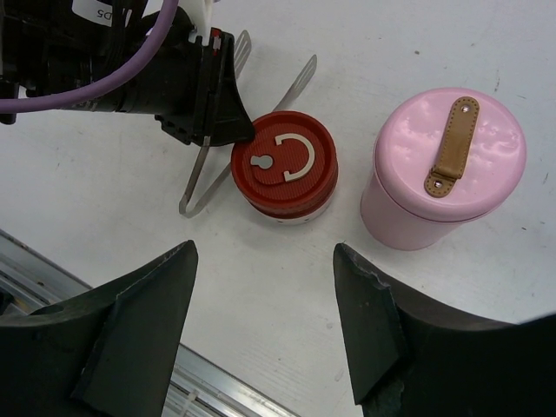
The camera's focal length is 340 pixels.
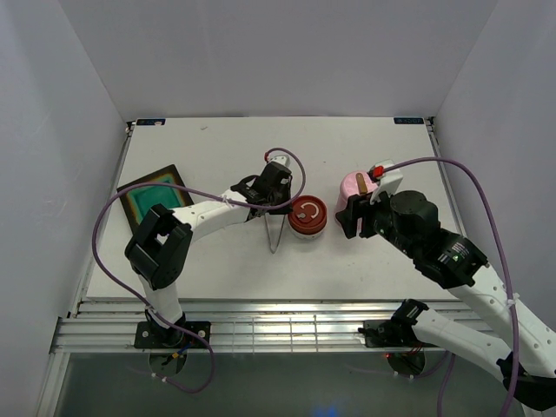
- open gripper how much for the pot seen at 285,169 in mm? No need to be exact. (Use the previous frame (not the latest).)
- 109 mm.
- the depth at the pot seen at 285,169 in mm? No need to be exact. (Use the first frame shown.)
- 375 mm.
